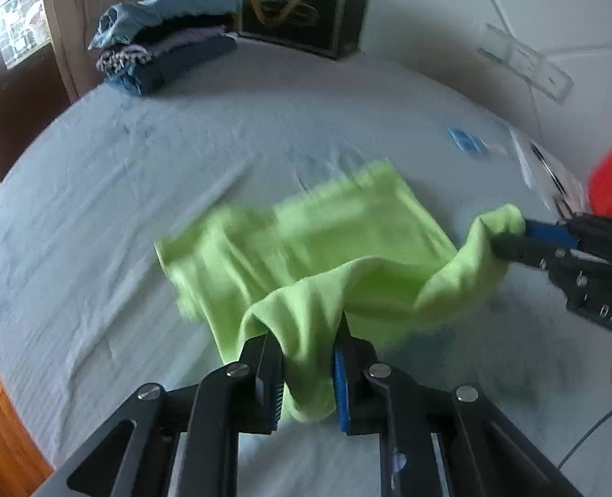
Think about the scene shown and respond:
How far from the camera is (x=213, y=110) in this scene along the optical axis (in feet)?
0.78

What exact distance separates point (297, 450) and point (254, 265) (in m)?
0.12

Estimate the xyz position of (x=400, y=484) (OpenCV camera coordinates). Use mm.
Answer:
(17, 44, 38)

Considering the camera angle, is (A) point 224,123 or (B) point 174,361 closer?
(B) point 174,361

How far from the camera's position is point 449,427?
5.8 cm

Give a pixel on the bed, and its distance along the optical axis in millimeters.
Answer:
(119,188), 201 millimeters

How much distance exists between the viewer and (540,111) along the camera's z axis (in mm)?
328

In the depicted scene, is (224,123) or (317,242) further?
(224,123)

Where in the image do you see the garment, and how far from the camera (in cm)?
[330, 235], 18.0 cm

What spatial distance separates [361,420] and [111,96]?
368 mm

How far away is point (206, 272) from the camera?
0.547ft

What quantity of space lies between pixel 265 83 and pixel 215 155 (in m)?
0.11

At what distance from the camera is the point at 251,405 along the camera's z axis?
67 mm

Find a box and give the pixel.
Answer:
[302,19]

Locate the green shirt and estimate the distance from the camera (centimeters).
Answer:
(353,244), 18.0 centimeters

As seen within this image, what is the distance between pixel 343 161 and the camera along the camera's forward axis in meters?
0.23

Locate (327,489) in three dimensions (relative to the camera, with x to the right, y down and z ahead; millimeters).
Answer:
(13, 150, 135)

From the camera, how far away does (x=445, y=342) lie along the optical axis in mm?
178

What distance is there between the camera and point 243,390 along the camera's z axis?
71 mm

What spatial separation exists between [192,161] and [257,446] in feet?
0.69

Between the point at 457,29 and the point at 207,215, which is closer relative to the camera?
the point at 207,215
